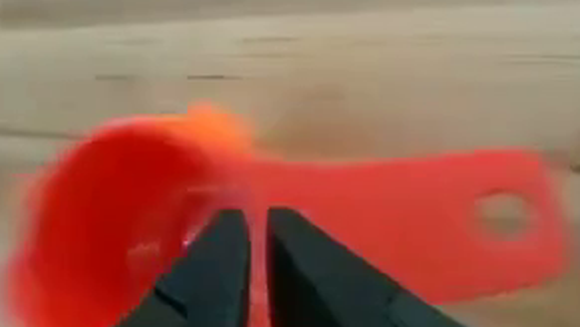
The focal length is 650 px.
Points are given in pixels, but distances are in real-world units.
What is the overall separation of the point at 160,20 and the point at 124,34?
17 mm

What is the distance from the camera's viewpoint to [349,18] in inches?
8.04

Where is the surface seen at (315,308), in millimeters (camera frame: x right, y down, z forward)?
(3, 16, 76)

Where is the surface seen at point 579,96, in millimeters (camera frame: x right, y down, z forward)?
(74, -18, 178)

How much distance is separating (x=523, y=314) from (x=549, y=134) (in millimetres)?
47

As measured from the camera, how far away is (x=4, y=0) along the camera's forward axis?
10.59 inches

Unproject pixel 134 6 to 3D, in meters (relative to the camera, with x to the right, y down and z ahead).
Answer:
(-0.060, -0.060, 0.239)

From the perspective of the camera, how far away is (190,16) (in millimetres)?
228

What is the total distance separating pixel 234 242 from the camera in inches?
3.54

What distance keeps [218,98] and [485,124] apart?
3.40 inches

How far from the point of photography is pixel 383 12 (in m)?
0.200

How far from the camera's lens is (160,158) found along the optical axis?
0.178 meters

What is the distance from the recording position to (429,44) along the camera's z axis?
0.194 metres

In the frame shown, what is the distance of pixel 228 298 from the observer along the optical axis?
7.2 centimetres

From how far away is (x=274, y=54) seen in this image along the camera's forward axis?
21.4 cm

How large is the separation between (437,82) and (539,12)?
0.105 feet
